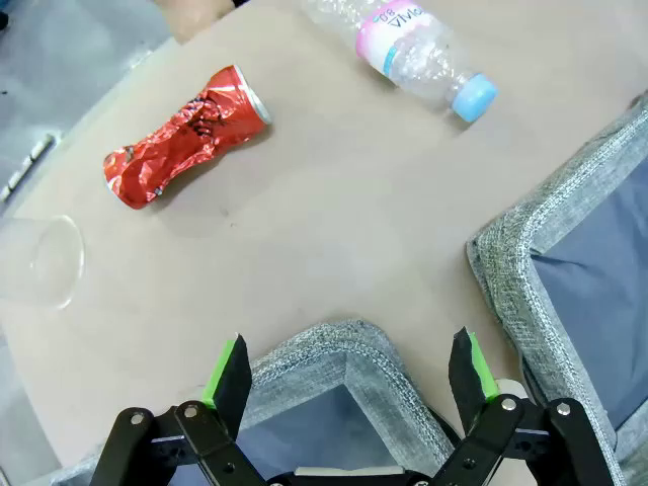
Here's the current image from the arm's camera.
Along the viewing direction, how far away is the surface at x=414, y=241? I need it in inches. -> 9.4 inches or so.
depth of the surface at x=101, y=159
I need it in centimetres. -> About 29.0 centimetres.
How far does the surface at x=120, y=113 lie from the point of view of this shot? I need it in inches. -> About 11.5 inches.
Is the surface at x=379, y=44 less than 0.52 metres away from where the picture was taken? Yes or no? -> Yes.
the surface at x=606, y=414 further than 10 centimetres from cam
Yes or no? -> Yes.
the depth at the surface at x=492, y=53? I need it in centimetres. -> Somewhere near 24.3 centimetres.
